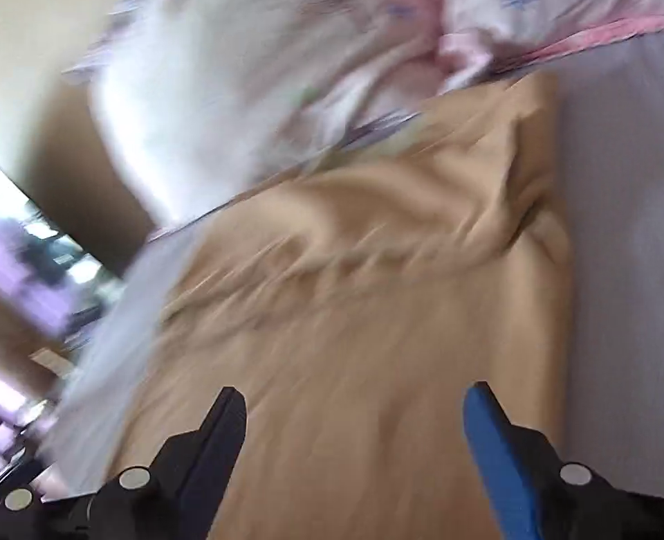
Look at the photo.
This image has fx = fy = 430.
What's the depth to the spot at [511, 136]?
0.240 m.
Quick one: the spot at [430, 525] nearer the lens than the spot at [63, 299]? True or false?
true
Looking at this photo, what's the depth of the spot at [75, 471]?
That's 0.357 m.
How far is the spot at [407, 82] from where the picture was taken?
It's 0.360 m away.
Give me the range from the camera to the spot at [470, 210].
Around 0.229 m.
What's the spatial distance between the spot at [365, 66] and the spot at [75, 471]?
Straight line: 0.502 m.
